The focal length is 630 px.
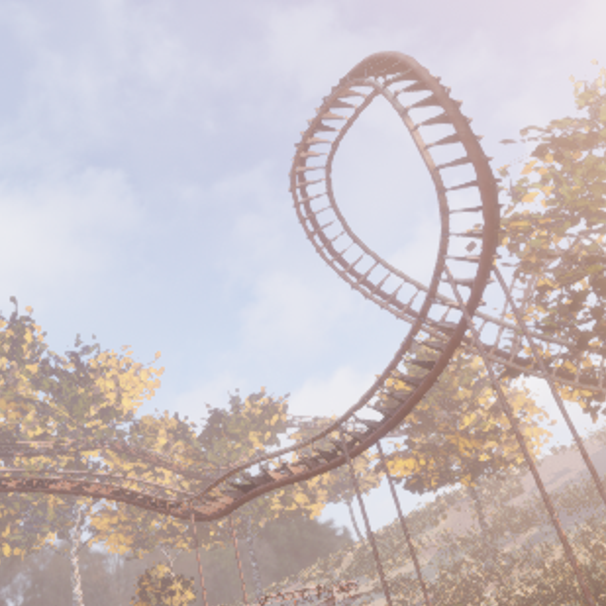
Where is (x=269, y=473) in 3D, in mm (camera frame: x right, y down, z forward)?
(-1587, 7041, 26985)

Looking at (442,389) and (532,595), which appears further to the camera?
(442,389)

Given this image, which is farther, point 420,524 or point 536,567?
point 420,524

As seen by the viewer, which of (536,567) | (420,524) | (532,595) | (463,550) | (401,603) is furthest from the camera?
(420,524)

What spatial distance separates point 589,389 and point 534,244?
6.89 m

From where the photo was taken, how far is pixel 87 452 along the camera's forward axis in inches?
2461

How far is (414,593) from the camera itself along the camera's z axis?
4735cm

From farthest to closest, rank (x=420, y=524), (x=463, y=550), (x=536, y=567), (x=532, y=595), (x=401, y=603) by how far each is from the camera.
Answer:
(x=420, y=524), (x=463, y=550), (x=401, y=603), (x=536, y=567), (x=532, y=595)

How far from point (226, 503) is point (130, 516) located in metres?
45.0

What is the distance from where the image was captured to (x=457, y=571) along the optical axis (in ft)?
156

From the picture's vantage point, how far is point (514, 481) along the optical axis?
2763 inches

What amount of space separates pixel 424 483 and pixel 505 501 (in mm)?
25911

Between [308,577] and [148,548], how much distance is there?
18.1m

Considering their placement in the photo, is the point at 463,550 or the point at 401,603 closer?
the point at 401,603

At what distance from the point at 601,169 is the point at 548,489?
4538cm

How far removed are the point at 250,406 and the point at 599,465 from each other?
112ft

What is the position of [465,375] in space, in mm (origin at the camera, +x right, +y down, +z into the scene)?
(11092, 4873, 46119)

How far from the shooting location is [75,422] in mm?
67671

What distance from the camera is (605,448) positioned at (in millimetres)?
71288

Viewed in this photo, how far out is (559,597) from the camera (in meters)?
33.8

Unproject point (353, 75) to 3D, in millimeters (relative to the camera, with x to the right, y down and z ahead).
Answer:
(2023, -9711, 26217)

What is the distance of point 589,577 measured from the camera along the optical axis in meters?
33.3

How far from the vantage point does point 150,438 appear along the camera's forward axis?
2873 inches
